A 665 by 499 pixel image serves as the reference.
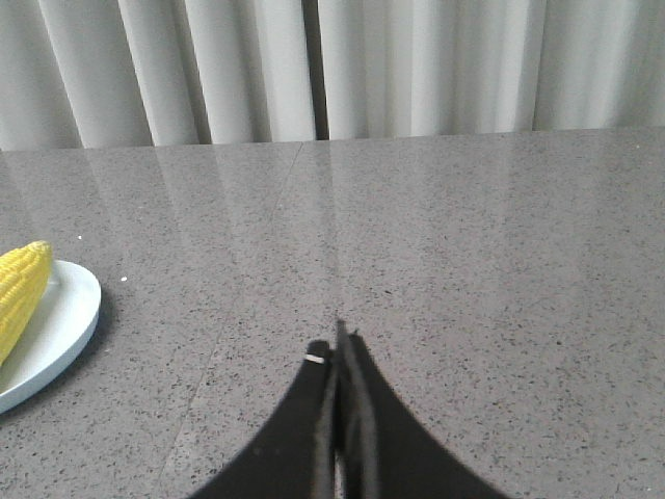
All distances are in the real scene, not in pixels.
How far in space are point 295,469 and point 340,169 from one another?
1.850 feet

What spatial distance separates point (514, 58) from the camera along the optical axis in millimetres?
647

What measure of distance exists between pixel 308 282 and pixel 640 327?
24.1 cm

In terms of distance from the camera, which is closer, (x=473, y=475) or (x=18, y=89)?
(x=473, y=475)

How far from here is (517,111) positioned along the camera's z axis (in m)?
0.680

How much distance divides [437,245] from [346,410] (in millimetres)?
381

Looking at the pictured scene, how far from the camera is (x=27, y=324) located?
402mm

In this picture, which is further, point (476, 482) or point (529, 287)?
point (529, 287)

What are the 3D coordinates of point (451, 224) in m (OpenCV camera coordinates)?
(0.117, -0.013, 0.488)

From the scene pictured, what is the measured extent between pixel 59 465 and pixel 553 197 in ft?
1.547

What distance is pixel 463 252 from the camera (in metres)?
0.444

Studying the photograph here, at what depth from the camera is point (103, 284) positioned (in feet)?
1.458

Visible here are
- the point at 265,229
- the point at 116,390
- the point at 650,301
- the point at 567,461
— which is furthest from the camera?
the point at 265,229

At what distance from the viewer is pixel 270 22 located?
66.1 cm

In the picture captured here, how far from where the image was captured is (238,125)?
740mm

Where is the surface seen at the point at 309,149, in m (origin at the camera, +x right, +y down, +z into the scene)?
(-0.027, -0.119, 0.689)

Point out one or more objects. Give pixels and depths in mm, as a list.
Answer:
- corn (21, 292): 376 mm
- plate (57, 323): 398 mm

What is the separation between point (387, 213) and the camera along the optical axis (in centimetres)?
51.7
